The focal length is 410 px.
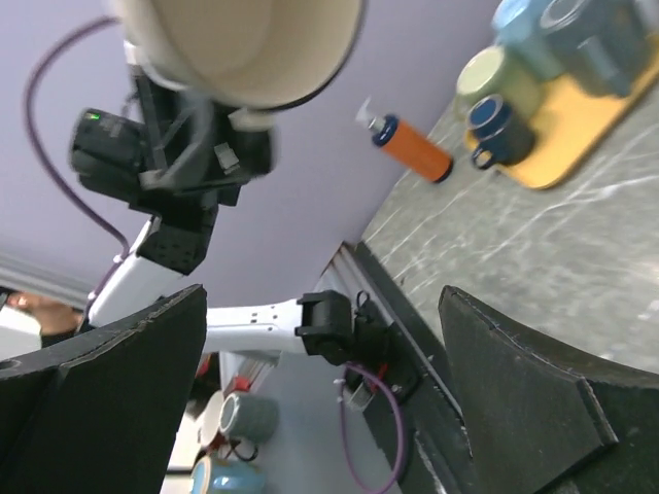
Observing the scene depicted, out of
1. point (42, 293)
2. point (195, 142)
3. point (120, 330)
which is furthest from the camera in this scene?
point (42, 293)

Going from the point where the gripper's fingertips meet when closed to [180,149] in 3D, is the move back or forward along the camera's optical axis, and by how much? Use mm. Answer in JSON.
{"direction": "forward", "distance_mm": 95}

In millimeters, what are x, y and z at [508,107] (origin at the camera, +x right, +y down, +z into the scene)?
(216, -174, 509)

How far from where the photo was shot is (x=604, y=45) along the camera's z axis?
0.427 metres

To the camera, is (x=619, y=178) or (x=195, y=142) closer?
(x=195, y=142)

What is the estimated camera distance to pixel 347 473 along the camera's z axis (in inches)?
22.67

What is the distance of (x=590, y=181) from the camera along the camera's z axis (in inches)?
17.81

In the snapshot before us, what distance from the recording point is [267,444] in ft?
2.590

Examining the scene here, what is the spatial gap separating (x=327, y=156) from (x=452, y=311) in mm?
673

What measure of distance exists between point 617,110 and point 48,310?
1.653 metres

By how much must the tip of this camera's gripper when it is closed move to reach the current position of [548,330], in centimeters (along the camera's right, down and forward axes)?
(22.8, 7.2, 27.4)

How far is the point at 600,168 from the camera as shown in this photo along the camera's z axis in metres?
0.448

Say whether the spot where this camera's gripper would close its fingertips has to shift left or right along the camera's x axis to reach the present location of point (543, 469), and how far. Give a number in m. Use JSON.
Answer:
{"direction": "right", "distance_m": 0.043}

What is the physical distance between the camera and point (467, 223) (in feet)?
1.928

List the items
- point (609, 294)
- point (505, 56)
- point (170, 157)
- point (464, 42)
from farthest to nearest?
1. point (464, 42)
2. point (505, 56)
3. point (609, 294)
4. point (170, 157)

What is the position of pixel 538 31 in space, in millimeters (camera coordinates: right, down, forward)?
(255, -271, 508)

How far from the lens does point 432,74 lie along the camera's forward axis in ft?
2.500

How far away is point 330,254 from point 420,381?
392mm

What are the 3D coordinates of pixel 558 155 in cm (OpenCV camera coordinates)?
(27.4, -11.0, 49.7)

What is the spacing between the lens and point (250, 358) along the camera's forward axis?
91.8cm

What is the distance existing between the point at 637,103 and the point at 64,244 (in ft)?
2.891

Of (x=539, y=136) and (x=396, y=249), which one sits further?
(x=396, y=249)

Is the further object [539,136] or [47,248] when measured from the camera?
[47,248]

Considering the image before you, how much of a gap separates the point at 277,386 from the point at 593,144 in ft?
2.335

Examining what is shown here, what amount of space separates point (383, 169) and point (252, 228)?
28.7 centimetres

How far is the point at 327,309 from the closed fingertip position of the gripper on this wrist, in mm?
403

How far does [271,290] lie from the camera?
87.1 centimetres
